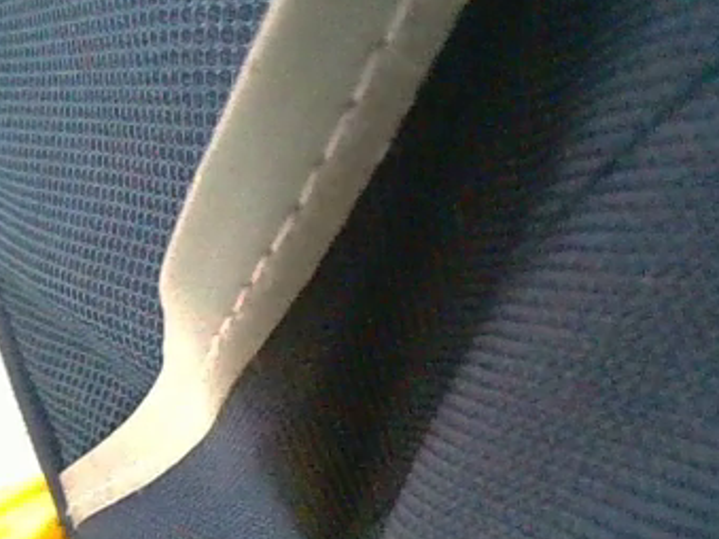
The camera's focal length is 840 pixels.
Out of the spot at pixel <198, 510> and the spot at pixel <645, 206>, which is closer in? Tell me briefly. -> The spot at pixel <645, 206> sits closer.
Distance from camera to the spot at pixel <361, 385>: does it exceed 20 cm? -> no
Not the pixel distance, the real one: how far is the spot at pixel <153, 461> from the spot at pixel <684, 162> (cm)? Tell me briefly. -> That's roughly 8 cm.
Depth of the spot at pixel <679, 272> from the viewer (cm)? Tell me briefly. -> 5 cm, roughly.
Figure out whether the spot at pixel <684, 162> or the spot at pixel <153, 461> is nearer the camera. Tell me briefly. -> The spot at pixel <684, 162>, by the look of it.
